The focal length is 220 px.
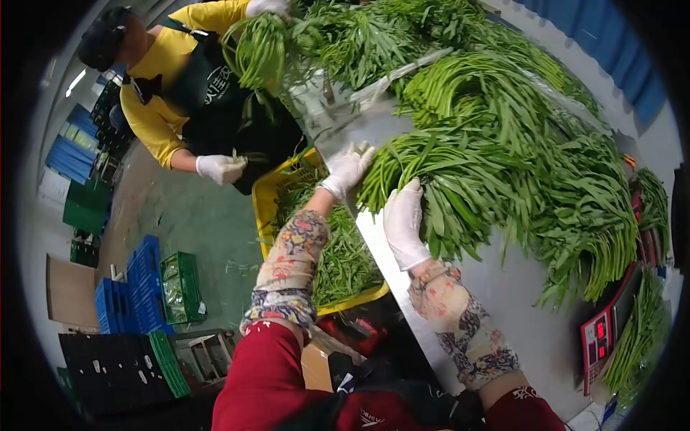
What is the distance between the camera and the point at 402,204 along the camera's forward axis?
0.338 metres

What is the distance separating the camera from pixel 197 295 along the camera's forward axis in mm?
1464

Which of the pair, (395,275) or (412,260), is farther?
(395,275)

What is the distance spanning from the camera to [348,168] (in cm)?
42.8

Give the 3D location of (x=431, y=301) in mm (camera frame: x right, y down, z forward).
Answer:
(115, 120, 289)

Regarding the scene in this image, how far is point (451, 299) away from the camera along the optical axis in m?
0.268

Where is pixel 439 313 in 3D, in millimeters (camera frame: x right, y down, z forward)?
(125, 136, 276)

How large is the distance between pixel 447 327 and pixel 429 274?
84 millimetres

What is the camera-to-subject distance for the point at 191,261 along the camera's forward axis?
58.64 inches

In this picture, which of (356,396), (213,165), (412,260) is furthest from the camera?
(213,165)

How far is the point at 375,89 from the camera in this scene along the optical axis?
0.533 meters

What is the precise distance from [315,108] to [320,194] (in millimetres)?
367

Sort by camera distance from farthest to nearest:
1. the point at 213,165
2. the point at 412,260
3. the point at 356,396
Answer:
the point at 213,165 → the point at 412,260 → the point at 356,396

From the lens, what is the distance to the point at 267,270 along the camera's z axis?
0.282 meters

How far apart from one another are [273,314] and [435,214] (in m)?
0.309

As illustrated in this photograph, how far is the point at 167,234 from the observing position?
5.350 feet

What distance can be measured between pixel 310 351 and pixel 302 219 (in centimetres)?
43.0

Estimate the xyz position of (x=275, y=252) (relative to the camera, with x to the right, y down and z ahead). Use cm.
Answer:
(-11.1, 4.9, 30.4)

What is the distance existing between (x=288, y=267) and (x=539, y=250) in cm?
53.1

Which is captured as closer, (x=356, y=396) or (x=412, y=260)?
(x=356, y=396)

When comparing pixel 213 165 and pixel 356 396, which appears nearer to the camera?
pixel 356 396

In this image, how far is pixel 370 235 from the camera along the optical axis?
1.575 ft

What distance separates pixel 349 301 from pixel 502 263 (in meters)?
0.463
